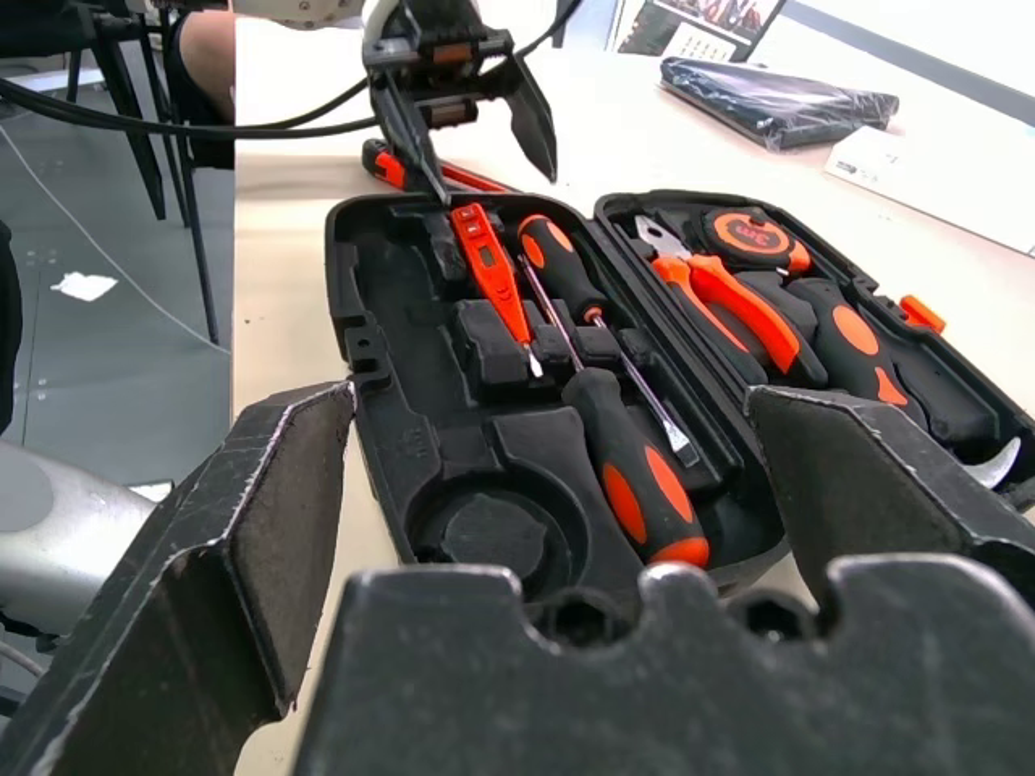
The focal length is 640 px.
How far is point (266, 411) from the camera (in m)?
0.08
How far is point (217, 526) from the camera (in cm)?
5.9
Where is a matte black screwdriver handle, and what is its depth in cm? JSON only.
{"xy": [649, 500], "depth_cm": 21.0}
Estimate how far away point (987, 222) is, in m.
0.50
